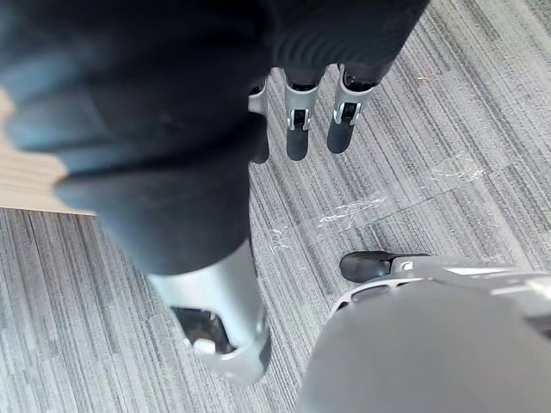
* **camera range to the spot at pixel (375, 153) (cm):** 56
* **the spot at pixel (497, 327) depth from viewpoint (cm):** 14
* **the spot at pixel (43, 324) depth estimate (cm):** 83
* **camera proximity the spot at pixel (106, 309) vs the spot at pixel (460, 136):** spot at pixel (460, 136)
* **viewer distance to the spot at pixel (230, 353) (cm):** 7
